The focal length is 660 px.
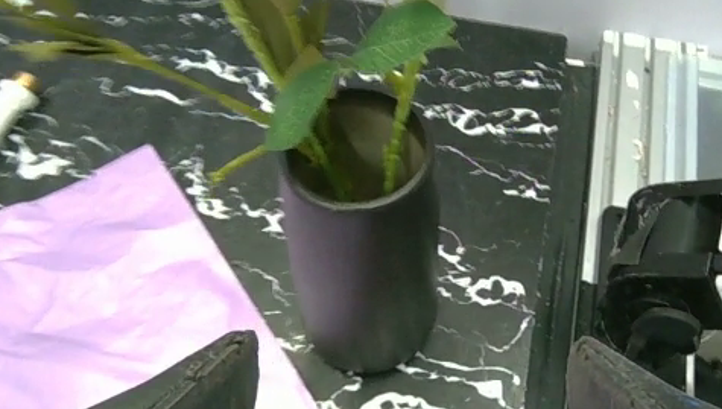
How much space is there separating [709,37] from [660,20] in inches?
1.94

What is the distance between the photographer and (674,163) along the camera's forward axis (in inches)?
21.53

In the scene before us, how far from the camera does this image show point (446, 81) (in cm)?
59.8

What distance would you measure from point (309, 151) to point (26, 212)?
0.338m

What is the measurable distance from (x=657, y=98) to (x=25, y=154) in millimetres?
545

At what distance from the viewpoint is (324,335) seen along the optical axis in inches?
16.63

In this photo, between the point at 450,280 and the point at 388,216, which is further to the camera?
the point at 450,280

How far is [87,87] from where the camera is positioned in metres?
0.603

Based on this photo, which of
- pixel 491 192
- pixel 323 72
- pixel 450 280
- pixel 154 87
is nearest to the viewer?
pixel 323 72

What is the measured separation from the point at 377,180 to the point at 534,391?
22.6cm

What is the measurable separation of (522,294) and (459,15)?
0.950 feet

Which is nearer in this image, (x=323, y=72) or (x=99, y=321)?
(x=323, y=72)

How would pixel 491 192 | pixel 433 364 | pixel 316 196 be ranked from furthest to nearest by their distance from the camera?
pixel 491 192 > pixel 433 364 > pixel 316 196

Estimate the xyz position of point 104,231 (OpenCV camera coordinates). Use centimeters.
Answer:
(-19.7, 2.2, 52.6)

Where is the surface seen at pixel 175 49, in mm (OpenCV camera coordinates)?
(-164, -137, 623)

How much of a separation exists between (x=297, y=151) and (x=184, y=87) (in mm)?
330

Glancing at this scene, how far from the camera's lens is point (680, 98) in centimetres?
58.2

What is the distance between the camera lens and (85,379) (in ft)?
1.527

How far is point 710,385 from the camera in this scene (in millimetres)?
437

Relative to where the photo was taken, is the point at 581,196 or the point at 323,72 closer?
the point at 323,72

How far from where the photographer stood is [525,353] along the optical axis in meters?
0.466

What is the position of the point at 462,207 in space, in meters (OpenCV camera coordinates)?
(0.084, 0.003, 0.531)

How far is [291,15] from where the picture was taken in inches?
10.10
